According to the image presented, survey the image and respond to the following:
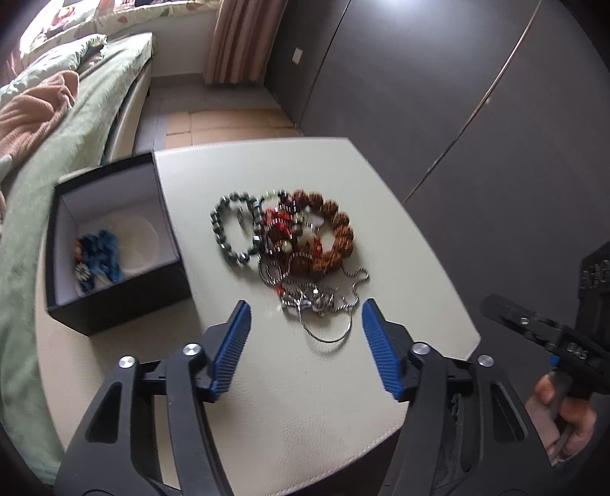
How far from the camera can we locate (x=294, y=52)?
1024 millimetres

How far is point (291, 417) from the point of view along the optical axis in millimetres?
136

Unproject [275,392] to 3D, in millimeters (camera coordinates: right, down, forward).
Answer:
(-22, 107, 145)

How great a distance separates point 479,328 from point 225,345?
2.329 feet

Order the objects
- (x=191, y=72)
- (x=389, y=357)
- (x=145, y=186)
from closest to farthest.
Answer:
(x=389, y=357)
(x=145, y=186)
(x=191, y=72)

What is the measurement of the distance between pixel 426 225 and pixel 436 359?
665 millimetres

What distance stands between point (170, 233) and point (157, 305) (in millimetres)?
59

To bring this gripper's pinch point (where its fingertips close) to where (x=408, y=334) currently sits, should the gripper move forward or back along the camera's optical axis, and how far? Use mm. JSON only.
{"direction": "back", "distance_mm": 46}

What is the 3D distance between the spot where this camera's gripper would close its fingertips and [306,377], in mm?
71

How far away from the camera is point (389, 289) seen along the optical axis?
22.6 centimetres

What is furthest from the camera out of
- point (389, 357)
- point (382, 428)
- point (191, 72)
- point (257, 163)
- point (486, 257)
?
point (191, 72)

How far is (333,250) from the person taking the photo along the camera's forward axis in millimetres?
214

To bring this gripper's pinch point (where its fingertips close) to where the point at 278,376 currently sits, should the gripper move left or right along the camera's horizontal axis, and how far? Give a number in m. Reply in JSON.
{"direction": "left", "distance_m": 0.020}

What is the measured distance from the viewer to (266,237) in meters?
0.200

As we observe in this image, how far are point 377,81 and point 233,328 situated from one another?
875mm

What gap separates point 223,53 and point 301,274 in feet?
5.116

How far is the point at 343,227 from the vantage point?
9.16 inches

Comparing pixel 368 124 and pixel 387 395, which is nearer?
pixel 387 395

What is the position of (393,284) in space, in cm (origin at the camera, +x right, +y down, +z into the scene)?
(9.2, 4.1, 23.0)

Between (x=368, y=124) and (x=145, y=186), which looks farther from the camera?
(x=368, y=124)

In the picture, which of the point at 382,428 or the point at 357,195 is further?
the point at 357,195

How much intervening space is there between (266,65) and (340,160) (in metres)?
1.582

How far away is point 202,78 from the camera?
1.217m

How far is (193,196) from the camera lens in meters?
0.217

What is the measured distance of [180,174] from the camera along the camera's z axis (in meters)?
0.227

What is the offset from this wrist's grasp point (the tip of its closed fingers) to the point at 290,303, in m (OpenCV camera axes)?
(-0.012, 0.014, 0.057)

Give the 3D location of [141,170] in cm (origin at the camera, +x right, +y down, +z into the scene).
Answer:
(-14.4, -6.5, 16.2)
